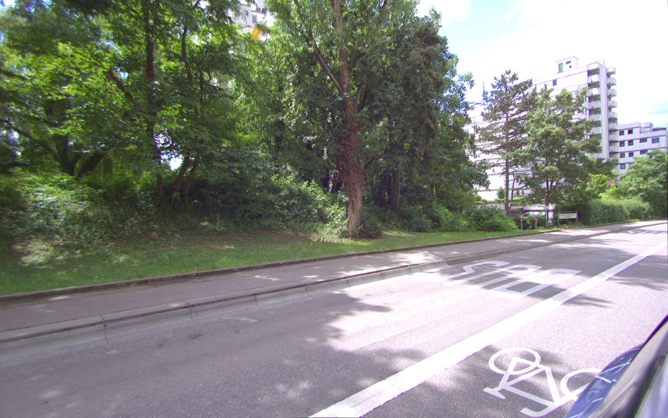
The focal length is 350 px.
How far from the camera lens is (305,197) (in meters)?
15.9

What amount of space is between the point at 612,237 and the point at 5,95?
74.4 ft

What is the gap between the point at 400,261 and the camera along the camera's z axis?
26.9ft

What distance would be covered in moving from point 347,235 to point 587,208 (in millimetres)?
21076

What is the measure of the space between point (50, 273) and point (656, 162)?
2094 inches

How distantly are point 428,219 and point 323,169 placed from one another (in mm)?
7206

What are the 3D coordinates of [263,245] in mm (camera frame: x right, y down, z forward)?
(-2014, 1192, 10481)

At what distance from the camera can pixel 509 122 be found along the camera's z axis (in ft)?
95.1

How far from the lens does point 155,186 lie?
43.6 feet

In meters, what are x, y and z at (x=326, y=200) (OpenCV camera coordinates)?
(-0.17, -0.23, 18.07)

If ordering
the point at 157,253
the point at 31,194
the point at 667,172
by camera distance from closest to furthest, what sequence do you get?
the point at 157,253, the point at 31,194, the point at 667,172

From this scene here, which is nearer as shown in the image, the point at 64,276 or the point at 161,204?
the point at 64,276

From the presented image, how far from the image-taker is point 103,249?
9.50m

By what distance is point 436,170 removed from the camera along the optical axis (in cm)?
2229

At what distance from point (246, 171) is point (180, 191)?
4.62 metres

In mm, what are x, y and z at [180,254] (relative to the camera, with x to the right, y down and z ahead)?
(-3872, 1248, 8979)

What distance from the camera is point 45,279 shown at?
19.5 feet

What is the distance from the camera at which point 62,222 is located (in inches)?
405

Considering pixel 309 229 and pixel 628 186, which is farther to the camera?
pixel 628 186

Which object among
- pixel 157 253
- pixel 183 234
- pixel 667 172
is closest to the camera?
pixel 157 253

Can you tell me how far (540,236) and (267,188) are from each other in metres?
12.6

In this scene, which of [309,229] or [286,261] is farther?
[309,229]

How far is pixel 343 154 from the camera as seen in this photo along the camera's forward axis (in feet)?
45.0
